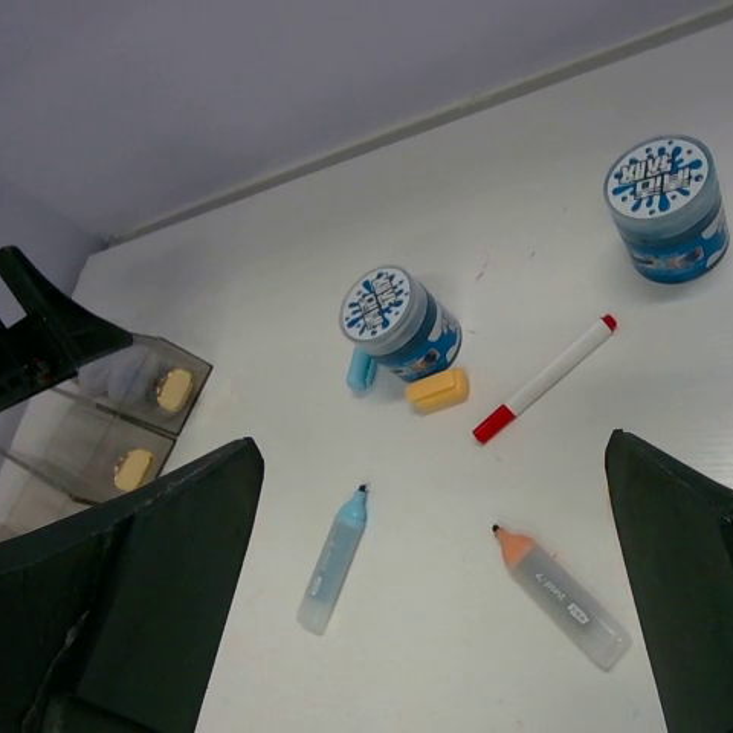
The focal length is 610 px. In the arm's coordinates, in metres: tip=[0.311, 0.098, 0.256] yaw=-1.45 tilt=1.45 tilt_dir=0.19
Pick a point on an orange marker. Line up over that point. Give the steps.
Orange marker: pixel (561, 597)
Going straight down, the gripper lands at: (656, 608)
Offset right in the image ≈ -0.050 m
Offset up in the image ≈ 0.010 m
Image right, in the arm's axes = (cos(yaw), sin(yaw)) = (cos(-1.45), sin(-1.45)) = (0.121, -0.993)
Image up, in the arm's axes = (-sin(yaw), cos(yaw)) = (0.993, 0.121)
Move = offset right × image right + offset up × image up = -0.050 × (0.121, -0.993) + 0.010 × (0.993, 0.121) = (0.004, 0.051) m
Target = tip + move = (0.311, 0.098) + (0.004, 0.051) = (0.315, 0.149) m
Length of the move = √(0.004² + 0.051²) = 0.051 m
Already lined up (within 0.02 m)? 0.051 ≥ 0.02, so no
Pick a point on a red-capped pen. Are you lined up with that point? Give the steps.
Red-capped pen: pixel (545, 377)
Going straight down, the gripper lands at: (656, 608)
Offset right in the image ≈ -0.043 m
Offset up in the image ≈ 0.150 m
Image right, in the arm's axes = (cos(yaw), sin(yaw)) = (cos(-1.45), sin(-1.45)) = (0.121, -0.993)
Image up, in the arm's axes = (-sin(yaw), cos(yaw)) = (0.993, 0.121)
Move = offset right × image right + offset up × image up = -0.043 × (0.121, -0.993) + 0.150 × (0.993, 0.121) = (0.144, 0.061) m
Target = tip + move = (0.311, 0.098) + (0.144, 0.061) = (0.455, 0.159) m
Length of the move = √(0.144² + 0.061²) = 0.156 m
Lined up (within 0.02 m)? 0.156 ≥ 0.02, so no
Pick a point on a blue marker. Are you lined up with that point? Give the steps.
Blue marker: pixel (332, 561)
Going straight down, the gripper lands at: (656, 608)
Offset right in the image ≈ -0.212 m
Offset up in the image ≈ 0.050 m
Image right, in the arm's axes = (cos(yaw), sin(yaw)) = (cos(-1.45), sin(-1.45)) = (0.121, -0.993)
Image up, in the arm's axes = (-sin(yaw), cos(yaw)) = (0.993, 0.121)
Move = offset right × image right + offset up × image up = -0.212 × (0.121, -0.993) + 0.050 × (0.993, 0.121) = (0.024, 0.217) m
Target = tip + move = (0.311, 0.098) + (0.024, 0.217) = (0.335, 0.315) m
Length of the move = √(0.024² + 0.217²) = 0.218 m
Lined up (within 0.02 m)? 0.218 ≥ 0.02, so no
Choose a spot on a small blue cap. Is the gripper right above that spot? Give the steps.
Small blue cap: pixel (361, 368)
Going straight down, the gripper lands at: (656, 608)
Offset right in the image ≈ -0.191 m
Offset up in the image ≈ 0.195 m
Image right, in the arm's axes = (cos(yaw), sin(yaw)) = (cos(-1.45), sin(-1.45)) = (0.121, -0.993)
Image up, in the arm's axes = (-sin(yaw), cos(yaw)) = (0.993, 0.121)
Move = offset right × image right + offset up × image up = -0.191 × (0.121, -0.993) + 0.195 × (0.993, 0.121) = (0.171, 0.213) m
Target = tip + move = (0.311, 0.098) + (0.171, 0.213) = (0.482, 0.311) m
Length of the move = √(0.171² + 0.213²) = 0.273 m
Lined up (within 0.02 m)? 0.273 ≥ 0.02, so no
